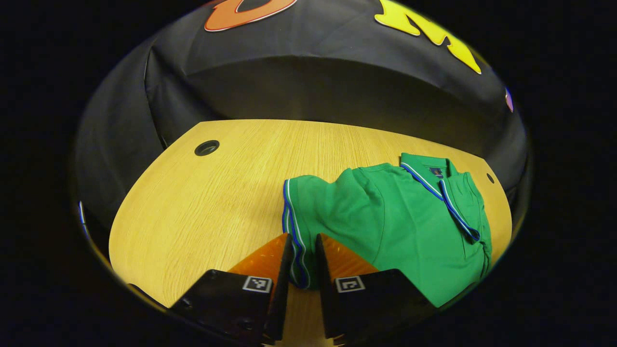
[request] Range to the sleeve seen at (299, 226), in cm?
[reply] Close to 15.0 centimetres.
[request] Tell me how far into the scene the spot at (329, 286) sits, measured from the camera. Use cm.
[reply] 6.7 centimetres.
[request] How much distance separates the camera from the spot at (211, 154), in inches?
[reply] That's 9.4 inches.
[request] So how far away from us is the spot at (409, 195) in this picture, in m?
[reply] 0.177 metres from the camera.
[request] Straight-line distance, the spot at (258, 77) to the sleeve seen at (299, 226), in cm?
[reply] approx 33.3 centimetres
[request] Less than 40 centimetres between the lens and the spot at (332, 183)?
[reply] Yep.
